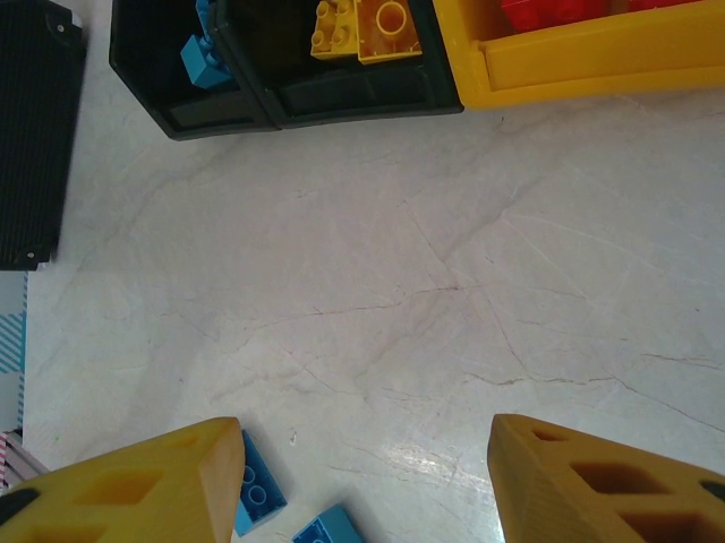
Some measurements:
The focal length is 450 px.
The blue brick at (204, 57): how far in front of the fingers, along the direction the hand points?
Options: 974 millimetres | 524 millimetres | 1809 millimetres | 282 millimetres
282 millimetres
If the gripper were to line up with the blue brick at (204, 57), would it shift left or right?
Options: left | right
left
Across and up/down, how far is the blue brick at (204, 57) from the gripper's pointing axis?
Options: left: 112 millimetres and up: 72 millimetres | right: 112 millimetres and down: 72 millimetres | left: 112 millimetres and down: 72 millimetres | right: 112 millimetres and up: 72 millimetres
left: 112 millimetres and up: 72 millimetres
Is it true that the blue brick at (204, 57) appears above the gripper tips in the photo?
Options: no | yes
yes
